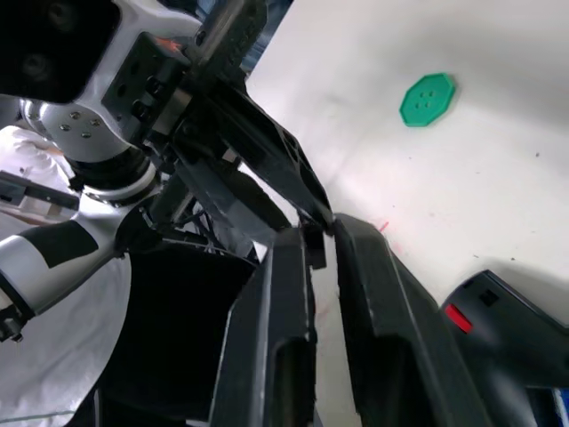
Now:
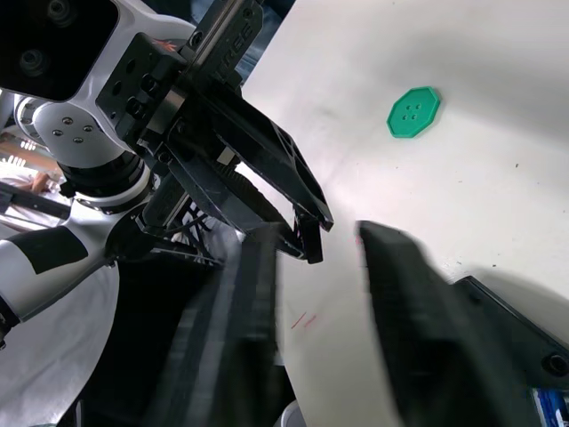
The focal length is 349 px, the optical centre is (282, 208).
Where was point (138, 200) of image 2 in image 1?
[145, 192]
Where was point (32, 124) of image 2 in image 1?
[40, 120]
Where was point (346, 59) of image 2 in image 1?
[355, 44]
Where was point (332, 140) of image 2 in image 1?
[341, 129]
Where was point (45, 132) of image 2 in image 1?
[53, 127]
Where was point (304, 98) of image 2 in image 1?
[312, 85]
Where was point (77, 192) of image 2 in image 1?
[86, 186]
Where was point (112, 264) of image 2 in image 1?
[122, 256]
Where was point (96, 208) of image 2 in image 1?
[105, 201]
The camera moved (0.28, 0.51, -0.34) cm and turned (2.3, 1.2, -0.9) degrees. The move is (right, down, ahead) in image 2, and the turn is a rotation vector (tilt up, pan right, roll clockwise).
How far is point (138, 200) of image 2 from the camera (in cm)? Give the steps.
Same point in image 1: (145, 192)
Lens distortion: small
Without the rotation = (145, 192) rotated by (-2.3, -1.2, 0.9) degrees = (137, 204)
Shift in y = 204 − 200 = 4 px, too small to triangulate
Depth ≈ 28.5 cm
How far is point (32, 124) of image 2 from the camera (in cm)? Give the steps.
Same point in image 1: (40, 120)
Lens distortion: small
Without the rotation = (40, 120) rotated by (-2.3, -1.2, 0.9) degrees = (33, 130)
Shift in y = 130 − 124 = 6 px, too small to triangulate
Depth ≈ 20.1 cm
